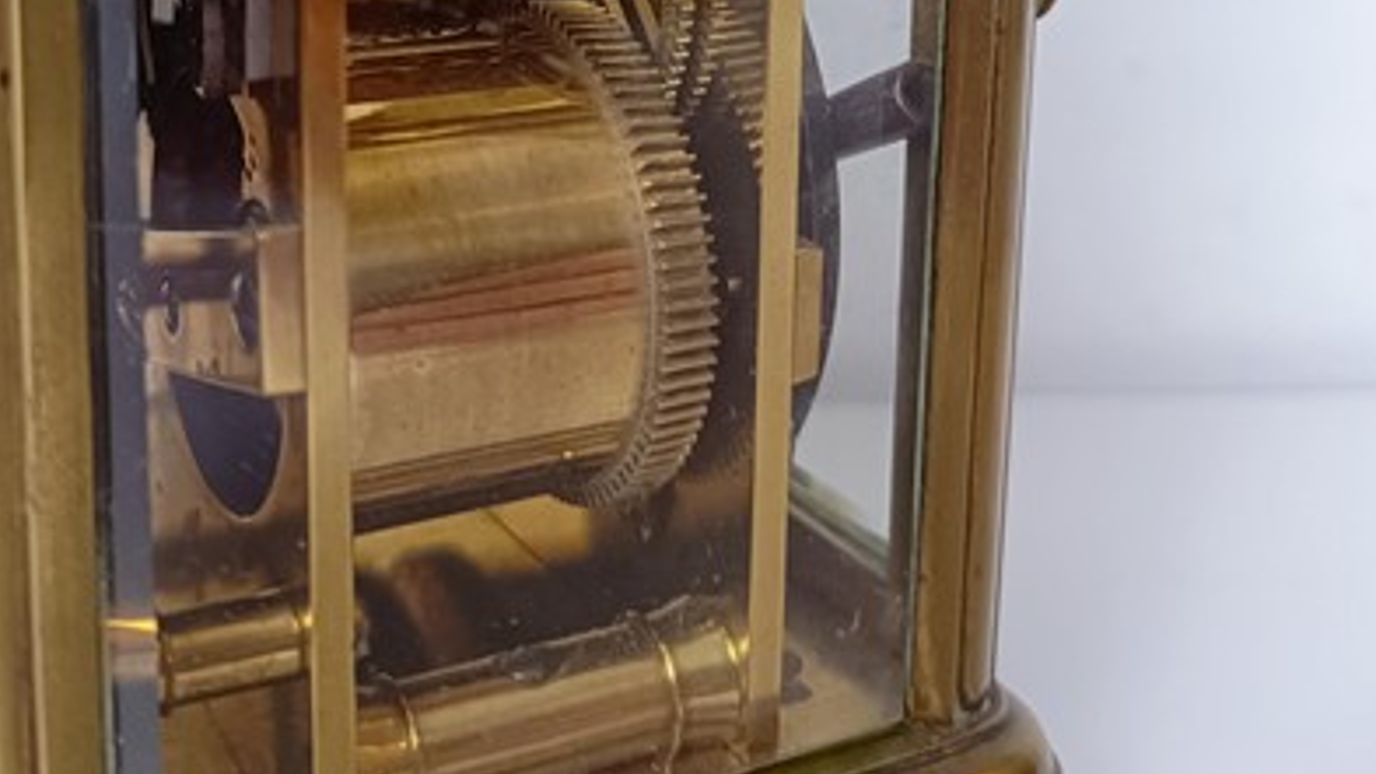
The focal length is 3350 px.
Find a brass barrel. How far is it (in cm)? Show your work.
Position in the image: (512, 281)
Edges: (421, 516), (607, 15)
Apparent size = √((607 − 421)² + (516 − 15)²) = 534 px
Physical size ≈ 3.2 cm
Distance from the camera = focal length × physical size ÷ apparent size = 3350 × 3.2 ÷ 534 = 20.1 cm
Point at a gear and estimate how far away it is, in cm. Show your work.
Position in the image: (663, 253)
Edges: (603, 8), (673, 478)
Apparent size = √((673 − 603)² + (478 − 8)²) = 475 px
Physical size ≈ 2.9 cm
Distance from the camera = focal length × physical size ÷ apparent size = 3350 × 2.9 ÷ 475 = 20.5 cm
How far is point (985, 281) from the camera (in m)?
0.205
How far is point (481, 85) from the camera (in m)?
0.204
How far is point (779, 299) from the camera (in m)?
0.200
